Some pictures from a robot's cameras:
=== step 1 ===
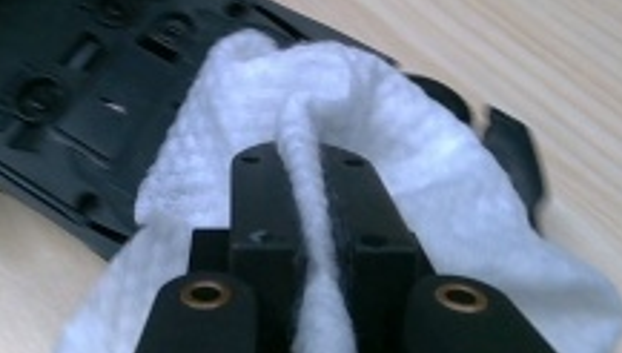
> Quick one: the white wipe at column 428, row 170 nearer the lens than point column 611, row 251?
yes
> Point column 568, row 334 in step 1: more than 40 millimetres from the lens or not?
yes
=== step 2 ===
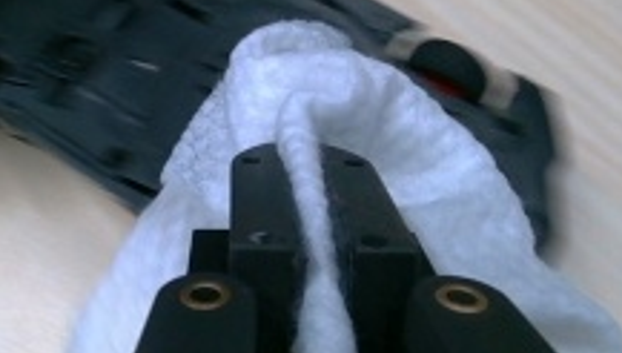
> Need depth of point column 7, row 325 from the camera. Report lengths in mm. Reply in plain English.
From the lens, point column 7, row 325 is about 136 millimetres away.
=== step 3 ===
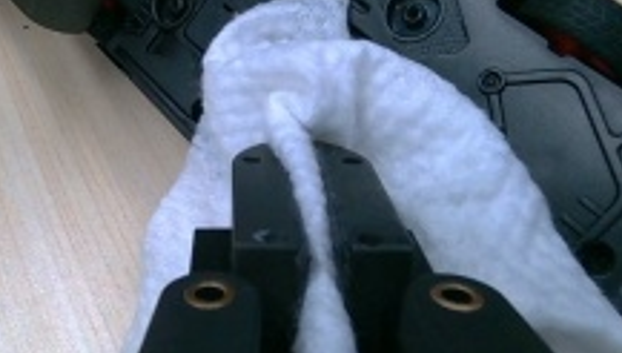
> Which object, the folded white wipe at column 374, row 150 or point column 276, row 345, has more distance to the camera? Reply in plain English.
For the folded white wipe at column 374, row 150 versus point column 276, row 345, the deeper object is the folded white wipe at column 374, row 150.
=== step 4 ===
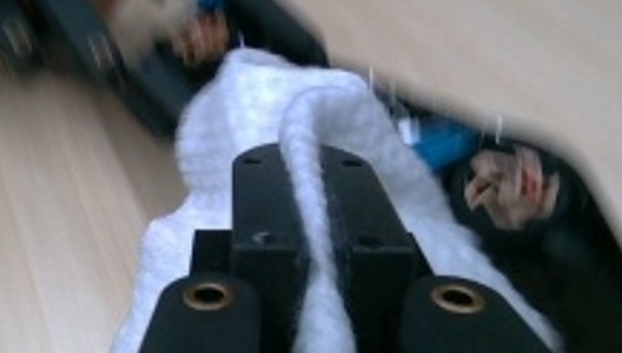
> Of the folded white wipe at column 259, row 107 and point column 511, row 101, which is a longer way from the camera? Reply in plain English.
Depth comparison of the folded white wipe at column 259, row 107 and point column 511, row 101: the farther is point column 511, row 101.
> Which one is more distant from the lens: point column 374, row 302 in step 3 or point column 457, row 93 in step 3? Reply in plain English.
Given point column 374, row 302 in step 3 and point column 457, row 93 in step 3, the farther one from the lens is point column 457, row 93 in step 3.
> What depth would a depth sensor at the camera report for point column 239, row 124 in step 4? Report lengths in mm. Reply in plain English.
Seen from the camera, point column 239, row 124 in step 4 lies at a depth of 105 millimetres.
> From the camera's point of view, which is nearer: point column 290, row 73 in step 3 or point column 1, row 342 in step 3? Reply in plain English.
Of point column 290, row 73 in step 3 and point column 1, row 342 in step 3, nearest the camera position is point column 290, row 73 in step 3.
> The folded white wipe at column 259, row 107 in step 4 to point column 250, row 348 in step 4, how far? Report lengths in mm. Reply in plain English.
The distance from the folded white wipe at column 259, row 107 in step 4 to point column 250, row 348 in step 4 is 54 millimetres.
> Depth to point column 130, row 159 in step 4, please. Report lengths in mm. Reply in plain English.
Point column 130, row 159 in step 4 appears at a camera distance of 229 millimetres.
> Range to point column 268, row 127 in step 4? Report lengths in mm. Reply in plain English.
Point column 268, row 127 in step 4 sits 105 millimetres from the camera.
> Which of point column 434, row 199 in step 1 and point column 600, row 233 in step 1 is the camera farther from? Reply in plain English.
For point column 434, row 199 in step 1 versus point column 600, row 233 in step 1, the deeper object is point column 600, row 233 in step 1.
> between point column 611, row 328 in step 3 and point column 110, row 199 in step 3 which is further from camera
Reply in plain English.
When point column 611, row 328 in step 3 and point column 110, row 199 in step 3 are compared by camera distance, the farther is point column 110, row 199 in step 3.
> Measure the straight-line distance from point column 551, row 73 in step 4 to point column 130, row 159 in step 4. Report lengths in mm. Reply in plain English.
The distance separating point column 551, row 73 in step 4 and point column 130, row 159 in step 4 is roughly 157 millimetres.
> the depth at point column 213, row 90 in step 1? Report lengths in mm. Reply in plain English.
The distance from the camera to point column 213, row 90 in step 1 is 107 millimetres.
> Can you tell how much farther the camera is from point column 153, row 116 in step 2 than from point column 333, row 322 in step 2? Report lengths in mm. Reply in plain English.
Point column 153, row 116 in step 2 sits deeper in the scene than point column 333, row 322 in step 2, by 53 millimetres.
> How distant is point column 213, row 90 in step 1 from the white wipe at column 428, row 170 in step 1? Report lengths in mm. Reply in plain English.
Taking depth into account, the white wipe at column 428, row 170 in step 1 and point column 213, row 90 in step 1 are 39 millimetres apart.
